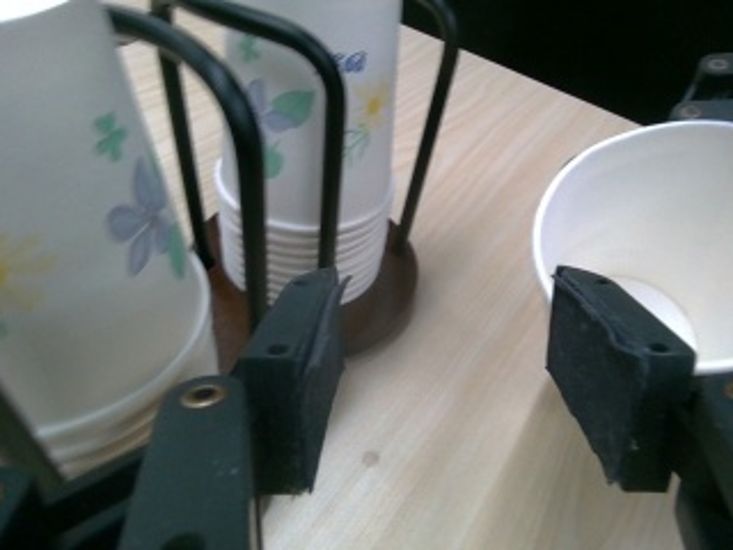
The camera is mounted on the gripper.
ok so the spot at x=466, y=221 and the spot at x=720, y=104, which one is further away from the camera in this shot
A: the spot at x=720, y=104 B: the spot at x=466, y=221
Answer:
B: the spot at x=466, y=221
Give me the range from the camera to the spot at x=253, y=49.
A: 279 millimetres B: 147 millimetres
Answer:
B: 147 millimetres
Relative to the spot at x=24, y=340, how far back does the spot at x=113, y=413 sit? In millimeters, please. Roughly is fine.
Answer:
21 millimetres
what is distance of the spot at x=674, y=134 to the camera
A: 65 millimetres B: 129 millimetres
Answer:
B: 129 millimetres
